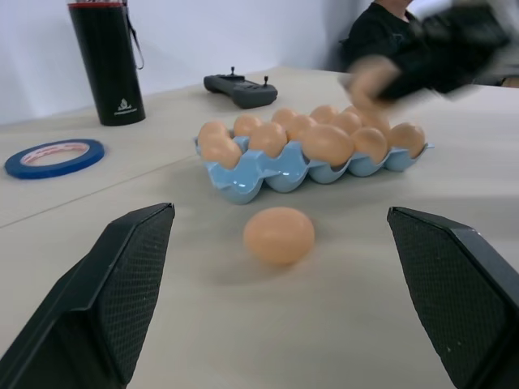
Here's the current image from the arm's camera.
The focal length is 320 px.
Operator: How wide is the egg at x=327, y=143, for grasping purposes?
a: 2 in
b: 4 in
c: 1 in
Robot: a
